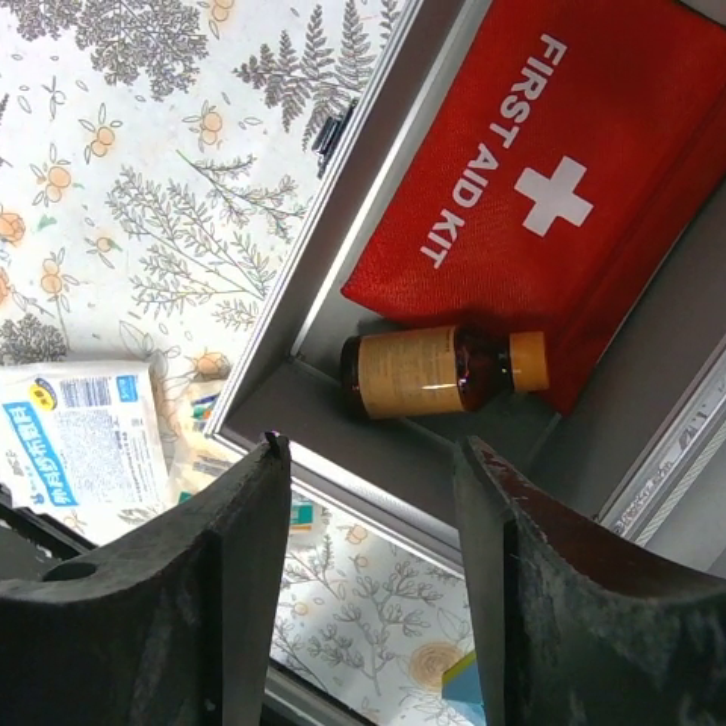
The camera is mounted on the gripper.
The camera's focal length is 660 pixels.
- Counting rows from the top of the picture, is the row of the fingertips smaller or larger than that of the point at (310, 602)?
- Smaller
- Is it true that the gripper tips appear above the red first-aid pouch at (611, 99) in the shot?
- No
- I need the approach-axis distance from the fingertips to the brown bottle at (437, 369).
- About 0.118 m
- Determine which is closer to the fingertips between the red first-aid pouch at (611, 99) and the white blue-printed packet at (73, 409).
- The red first-aid pouch
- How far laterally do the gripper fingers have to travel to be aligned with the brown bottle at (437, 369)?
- Right by 0.030 m
